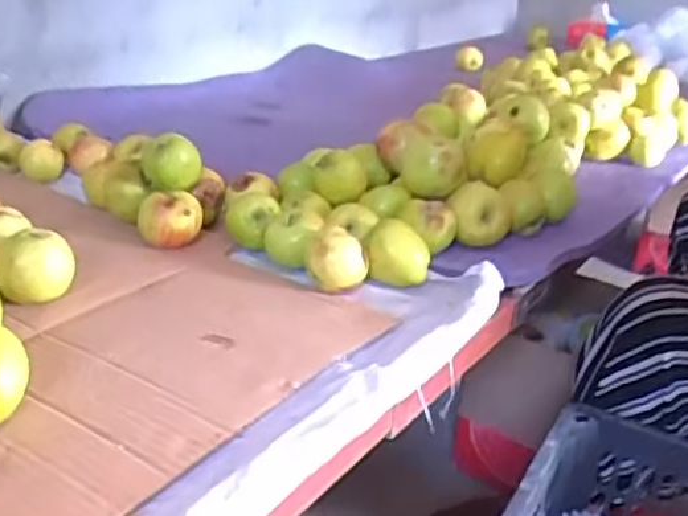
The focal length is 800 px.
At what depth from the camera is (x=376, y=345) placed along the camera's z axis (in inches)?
25.64

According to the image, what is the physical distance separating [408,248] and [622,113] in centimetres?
55.9

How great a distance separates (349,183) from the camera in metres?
0.85

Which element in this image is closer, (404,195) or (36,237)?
(36,237)

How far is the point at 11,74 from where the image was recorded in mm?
1225

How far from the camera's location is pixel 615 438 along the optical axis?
81.2cm

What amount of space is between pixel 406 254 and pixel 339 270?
0.08 metres

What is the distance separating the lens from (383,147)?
90.2 centimetres

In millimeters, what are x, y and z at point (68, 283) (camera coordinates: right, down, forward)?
(-228, 21, 658)

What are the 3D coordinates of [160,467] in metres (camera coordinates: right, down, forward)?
(-0.113, 0.130, 0.492)

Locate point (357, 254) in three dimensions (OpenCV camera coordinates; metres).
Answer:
(0.013, -0.003, 0.727)

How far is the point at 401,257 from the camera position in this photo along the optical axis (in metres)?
0.76

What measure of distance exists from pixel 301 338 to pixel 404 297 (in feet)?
0.43

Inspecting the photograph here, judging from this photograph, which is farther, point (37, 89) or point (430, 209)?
point (37, 89)

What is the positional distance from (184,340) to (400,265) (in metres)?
0.23

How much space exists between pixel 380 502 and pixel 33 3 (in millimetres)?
858

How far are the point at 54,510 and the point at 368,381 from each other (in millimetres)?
232

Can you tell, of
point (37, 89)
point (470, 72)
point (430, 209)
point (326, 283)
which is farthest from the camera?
point (470, 72)

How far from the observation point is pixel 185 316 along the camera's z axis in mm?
644

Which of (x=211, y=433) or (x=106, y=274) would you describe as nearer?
(x=211, y=433)

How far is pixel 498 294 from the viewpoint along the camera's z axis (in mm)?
748

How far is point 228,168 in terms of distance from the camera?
1399 millimetres

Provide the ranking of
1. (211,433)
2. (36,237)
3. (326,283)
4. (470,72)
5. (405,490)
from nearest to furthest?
(211,433), (36,237), (326,283), (405,490), (470,72)
